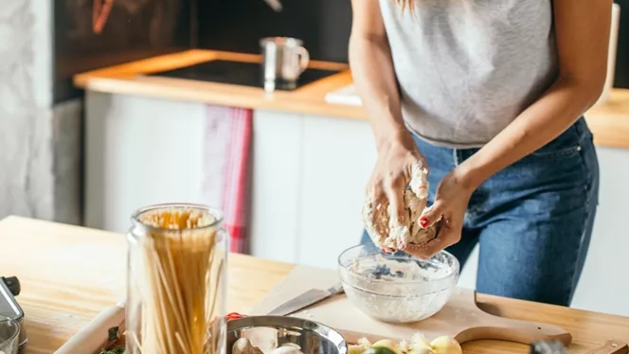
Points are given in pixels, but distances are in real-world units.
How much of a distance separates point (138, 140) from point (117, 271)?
1168mm

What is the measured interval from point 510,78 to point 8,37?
4.63 feet

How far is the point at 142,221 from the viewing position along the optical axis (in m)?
0.86

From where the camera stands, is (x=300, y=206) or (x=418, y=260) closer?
(x=418, y=260)

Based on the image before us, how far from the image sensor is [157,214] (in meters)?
0.88

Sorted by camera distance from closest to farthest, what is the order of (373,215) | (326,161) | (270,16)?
(373,215)
(326,161)
(270,16)

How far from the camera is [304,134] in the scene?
7.44ft

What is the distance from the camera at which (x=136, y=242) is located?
0.83 meters

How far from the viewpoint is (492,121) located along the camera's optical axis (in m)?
1.47

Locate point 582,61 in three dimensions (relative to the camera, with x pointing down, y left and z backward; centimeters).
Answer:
(-18, -41, -135)

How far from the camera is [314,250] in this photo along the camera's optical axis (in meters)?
2.34

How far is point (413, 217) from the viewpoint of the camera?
1.24m

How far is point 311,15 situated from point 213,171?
714 mm

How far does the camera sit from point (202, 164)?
2.39m

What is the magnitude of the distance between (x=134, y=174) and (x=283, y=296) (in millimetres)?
1341

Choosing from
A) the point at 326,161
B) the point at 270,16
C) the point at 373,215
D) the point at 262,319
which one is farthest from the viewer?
the point at 270,16

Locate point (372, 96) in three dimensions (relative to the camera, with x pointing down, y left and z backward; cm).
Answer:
(-13, -10, -146)

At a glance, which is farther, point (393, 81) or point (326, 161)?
point (326, 161)

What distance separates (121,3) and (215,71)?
0.33 meters

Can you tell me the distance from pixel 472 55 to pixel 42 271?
2.46 feet

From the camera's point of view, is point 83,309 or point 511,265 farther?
point 511,265

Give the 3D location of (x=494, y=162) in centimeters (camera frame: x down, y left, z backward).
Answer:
(-2, -27, -133)

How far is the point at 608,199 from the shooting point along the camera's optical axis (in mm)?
2085
